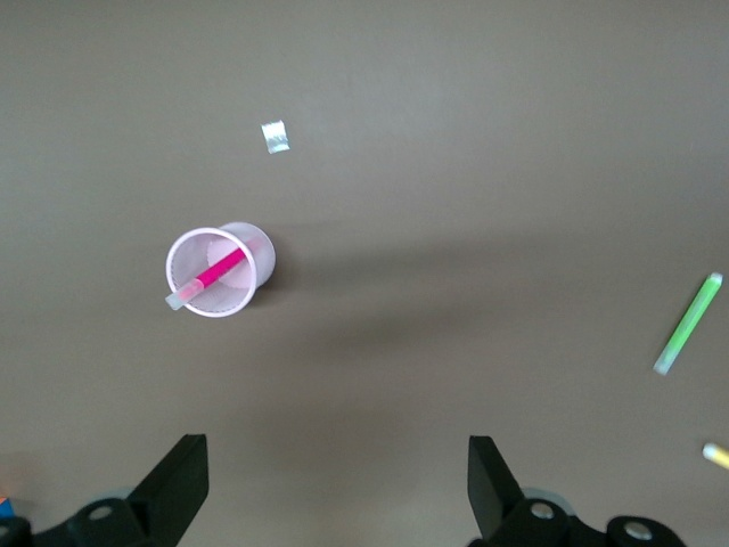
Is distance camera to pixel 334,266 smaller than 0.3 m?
Nope.

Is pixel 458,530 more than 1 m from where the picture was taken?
Nope.

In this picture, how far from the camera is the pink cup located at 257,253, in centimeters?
45.4 cm.

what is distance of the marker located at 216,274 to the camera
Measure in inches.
17.9 in.

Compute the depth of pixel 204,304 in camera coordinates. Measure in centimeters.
45.8 cm.

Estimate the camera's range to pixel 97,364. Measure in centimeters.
56.2 cm.

